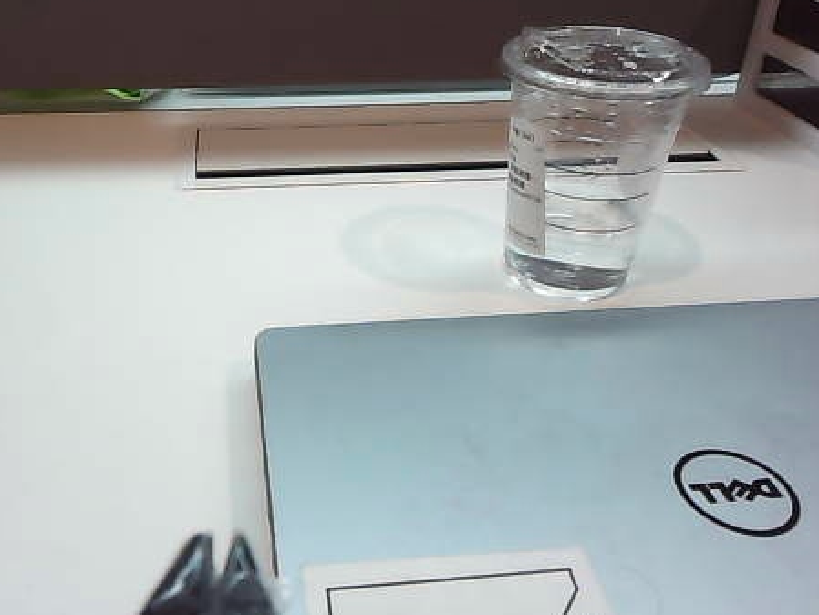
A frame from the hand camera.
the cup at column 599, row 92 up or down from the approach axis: down
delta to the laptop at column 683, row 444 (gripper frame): 0.149 m right, 0.137 m down and 0.168 m forward
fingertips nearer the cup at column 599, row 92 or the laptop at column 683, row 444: laptop
